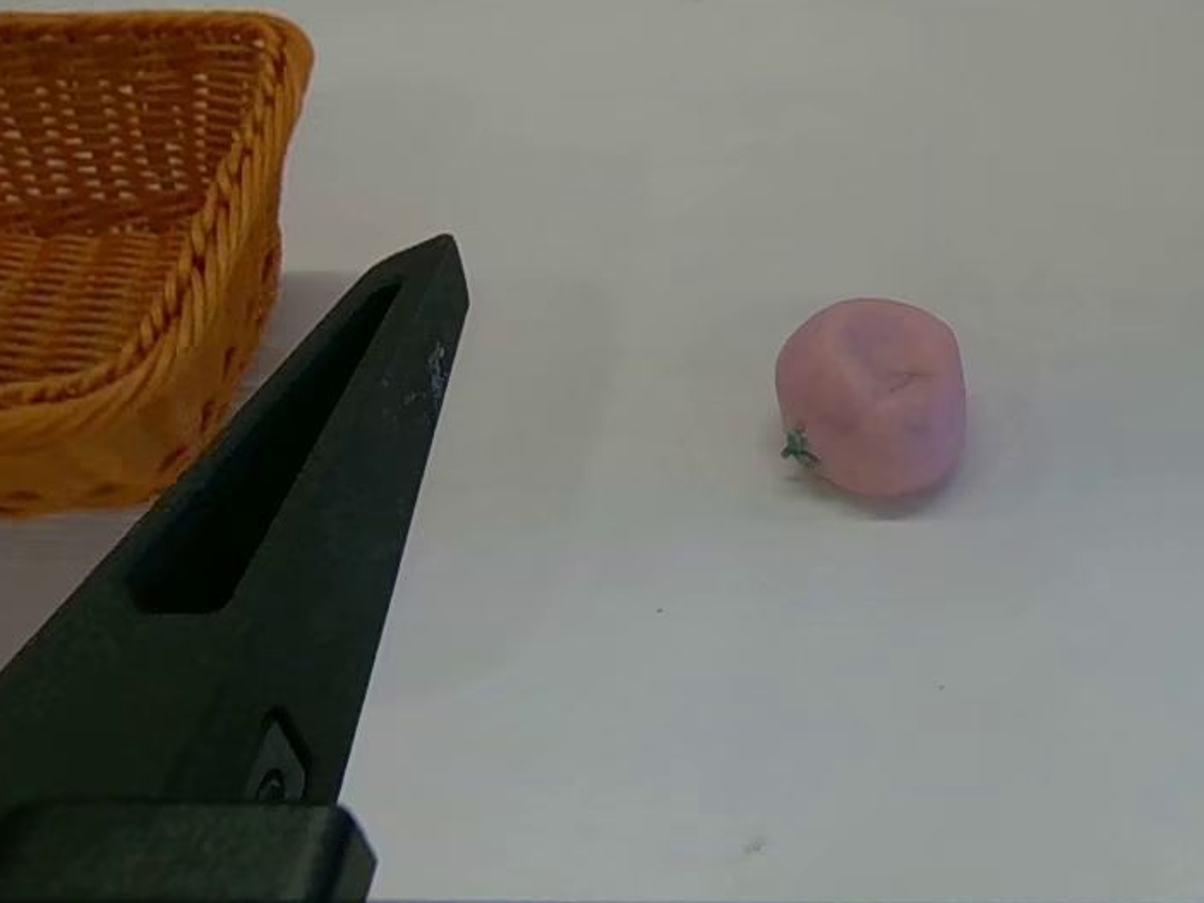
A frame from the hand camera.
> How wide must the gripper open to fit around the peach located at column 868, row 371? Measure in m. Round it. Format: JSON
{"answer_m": 0.06}
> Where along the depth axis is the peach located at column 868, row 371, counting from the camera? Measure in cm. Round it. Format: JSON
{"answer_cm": 37}
